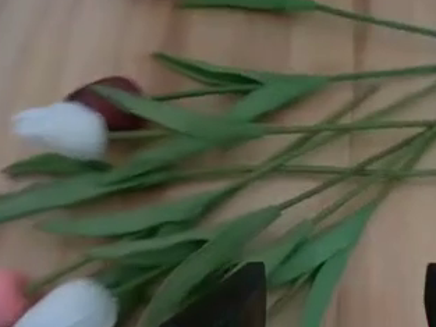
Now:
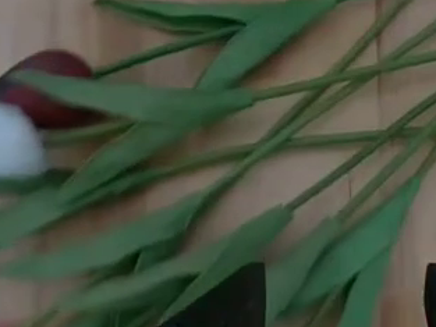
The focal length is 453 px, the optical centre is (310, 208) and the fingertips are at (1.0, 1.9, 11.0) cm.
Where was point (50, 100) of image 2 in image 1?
[117, 108]
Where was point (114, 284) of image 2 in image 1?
[138, 243]
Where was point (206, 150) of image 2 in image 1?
[219, 165]
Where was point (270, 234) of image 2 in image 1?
[263, 224]
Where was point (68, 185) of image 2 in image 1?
[113, 171]
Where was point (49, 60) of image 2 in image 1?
[119, 83]
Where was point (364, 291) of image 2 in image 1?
[327, 277]
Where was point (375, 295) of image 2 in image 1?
[334, 280]
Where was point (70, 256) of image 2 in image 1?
[103, 223]
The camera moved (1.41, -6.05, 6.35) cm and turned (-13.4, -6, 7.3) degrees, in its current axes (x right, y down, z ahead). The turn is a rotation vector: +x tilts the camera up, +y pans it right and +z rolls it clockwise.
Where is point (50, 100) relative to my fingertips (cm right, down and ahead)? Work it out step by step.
In image 1: (117, 108)
Lens distortion: small
Corrected for the turn = (117, 108) rotated by (13.4, 6, -7.3) degrees = (141, 20)
Shift in x = 141 − 50 = 91 px
Pixels from centre = 141 − 310 = -169 px
Depth = (focal length × move right − pixels from centre × move ahead) ÷ shift = (453 × 1.41 − (-169) × 6.35) ÷ 91 = (638.73 − (-1073.15)) ÷ 91 = 1711.88 ÷ 91 = 18.8 cm
Right of the camera = (x − centre x) × depth ÷ focal length = (50 − 310) × 18.8 ÷ 453 = -10.8 cm
Down from the camera = (y − centre y) × depth ÷ focal length = (100 − 208) × 18.8 ÷ 453 = -4.5 cm
From the fingertips = (right, down, depth) − fingertips = (-10.8, -4.5, 18.8) − (1.0, 1.9, 11.0) = (-11.8, -6.4, 7.8) cm
If I closed now, would that point be between the fingertips? no
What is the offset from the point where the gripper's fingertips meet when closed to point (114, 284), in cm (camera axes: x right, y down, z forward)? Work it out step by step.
In image 1: (138, 243)
Lens distortion: small
Corrected for the turn = (138, 243) rotated by (13.4, 6, -7.3) degrees = (189, 155)
Shift in y = 155 − 284 = -129 px
Pixels from centre = 155 − 208 = -53 px
Depth = (focal length × move down − pixels from centre × move ahead) ÷ shift = (453 × (-6.05) − (-53) × 6.35) ÷ (-129) = (-2740.65 − (-336.55)) ÷ (-129) = -2404.1 ÷ (-129) = 18.6 cm
Right of the camera = (x − centre x) × depth ÷ focal length = (114 − 310) × 18.6 ÷ 453 = -8.0 cm
Down from the camera = (y − centre y) × depth ÷ focal length = (284 − 208) × 18.6 ÷ 453 = 3.1 cm
From the fingertips = (right, down, depth) − fingertips = (-8.0, 3.1, 18.6) − (1.0, 1.9, 11.0) = (-9.0, 1.2, 7.6) cm
If I closed now, would that point be between the fingertips? no
